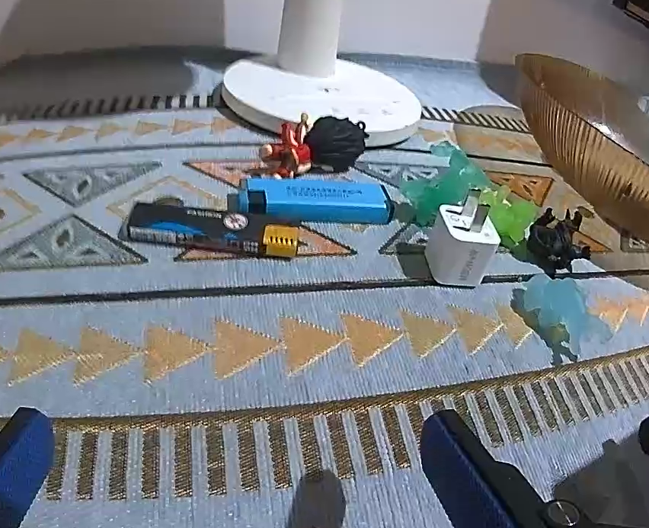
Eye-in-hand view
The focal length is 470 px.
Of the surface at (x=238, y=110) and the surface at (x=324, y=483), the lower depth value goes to the surface at (x=324, y=483).
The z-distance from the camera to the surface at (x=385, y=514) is 135 millimetres.
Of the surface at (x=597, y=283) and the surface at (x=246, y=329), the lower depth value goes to the surface at (x=246, y=329).
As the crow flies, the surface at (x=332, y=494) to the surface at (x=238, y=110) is 260 millimetres.
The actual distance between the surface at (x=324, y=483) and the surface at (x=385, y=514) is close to 23 millimetres.
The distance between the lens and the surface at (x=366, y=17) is 415 millimetres.
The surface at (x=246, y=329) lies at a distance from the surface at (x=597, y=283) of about 216 millimetres.
